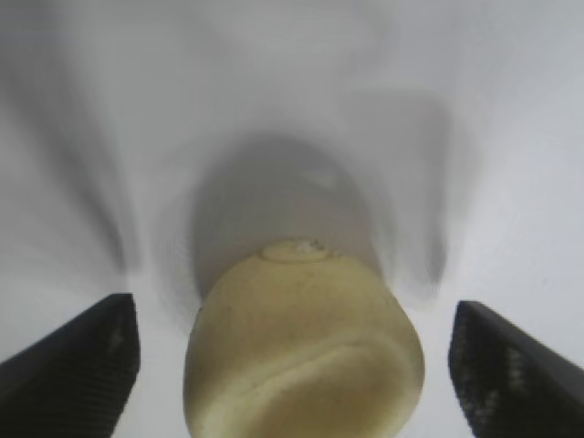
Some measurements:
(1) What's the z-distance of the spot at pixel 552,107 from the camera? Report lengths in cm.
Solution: 11.1
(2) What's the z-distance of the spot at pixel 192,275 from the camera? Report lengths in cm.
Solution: 12.9
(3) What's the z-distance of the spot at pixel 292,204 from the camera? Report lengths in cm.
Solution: 12.0
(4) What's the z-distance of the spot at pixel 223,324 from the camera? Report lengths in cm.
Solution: 10.3
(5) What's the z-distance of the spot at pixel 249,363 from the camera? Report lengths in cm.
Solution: 9.7
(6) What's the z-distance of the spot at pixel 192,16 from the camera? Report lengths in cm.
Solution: 9.8
